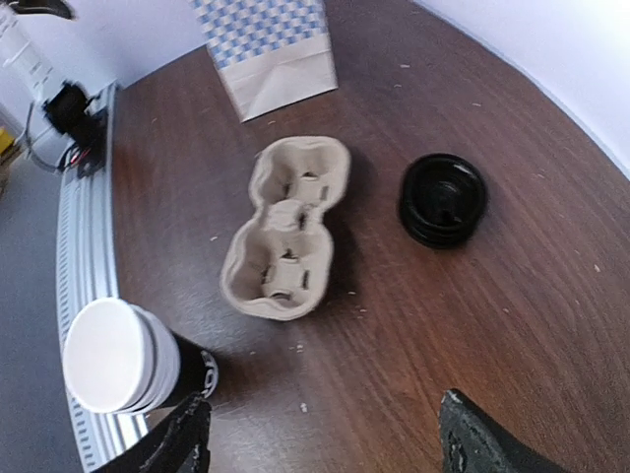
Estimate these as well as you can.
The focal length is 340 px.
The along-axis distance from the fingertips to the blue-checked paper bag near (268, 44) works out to 385 millimetres.
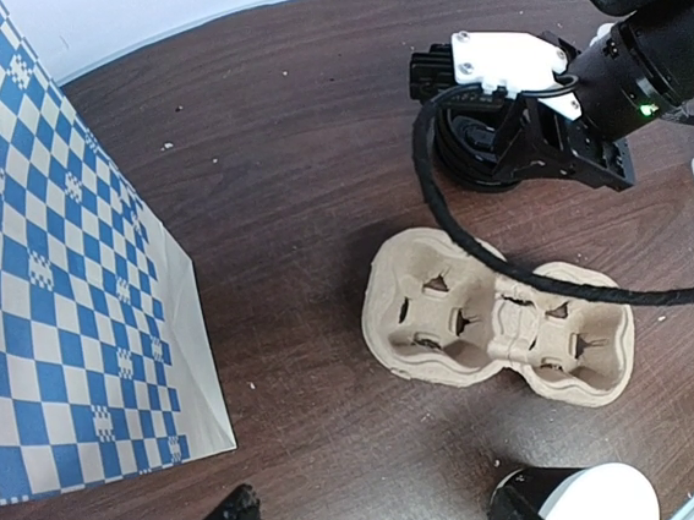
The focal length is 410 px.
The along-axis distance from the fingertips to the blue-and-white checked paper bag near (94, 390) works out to 24 millimetres.
